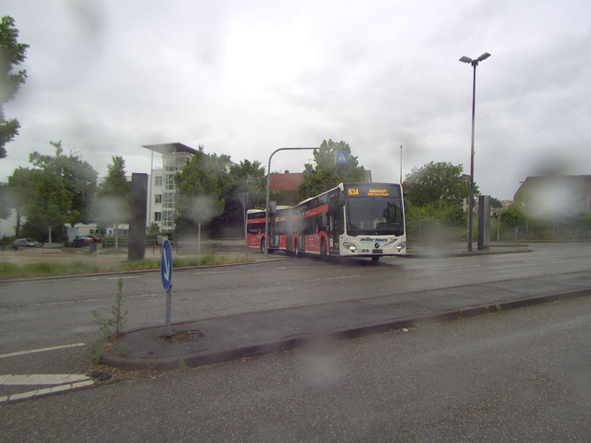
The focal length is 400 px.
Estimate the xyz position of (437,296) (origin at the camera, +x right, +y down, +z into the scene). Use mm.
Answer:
(2494, 1267, 7182)

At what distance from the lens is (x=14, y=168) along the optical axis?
61856 millimetres

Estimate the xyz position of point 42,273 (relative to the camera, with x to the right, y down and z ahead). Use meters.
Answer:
(-6.98, 1.37, 10.75)

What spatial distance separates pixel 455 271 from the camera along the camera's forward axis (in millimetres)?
12133

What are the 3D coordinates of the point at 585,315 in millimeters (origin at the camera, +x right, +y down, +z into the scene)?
(4641, 1450, 6658)

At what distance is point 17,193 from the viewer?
5430 cm

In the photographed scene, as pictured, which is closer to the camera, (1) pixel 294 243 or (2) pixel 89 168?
(1) pixel 294 243

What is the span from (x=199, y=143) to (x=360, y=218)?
1785cm

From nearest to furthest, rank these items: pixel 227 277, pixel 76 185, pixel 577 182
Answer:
pixel 227 277 → pixel 76 185 → pixel 577 182

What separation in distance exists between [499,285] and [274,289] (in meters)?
4.67

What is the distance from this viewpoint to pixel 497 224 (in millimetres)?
42257

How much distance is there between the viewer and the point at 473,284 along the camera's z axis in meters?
8.61

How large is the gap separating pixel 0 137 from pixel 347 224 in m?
11.9

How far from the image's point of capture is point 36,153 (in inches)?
2205

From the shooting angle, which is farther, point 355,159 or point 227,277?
point 355,159

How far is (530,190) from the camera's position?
7546cm

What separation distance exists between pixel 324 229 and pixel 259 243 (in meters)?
12.1

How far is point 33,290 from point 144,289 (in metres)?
2.31

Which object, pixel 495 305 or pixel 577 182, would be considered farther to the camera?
pixel 577 182

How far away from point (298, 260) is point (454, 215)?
119 feet

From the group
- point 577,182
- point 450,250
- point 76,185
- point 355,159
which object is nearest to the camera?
point 450,250

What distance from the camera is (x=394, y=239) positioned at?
15.2 meters

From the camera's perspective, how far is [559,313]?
672cm
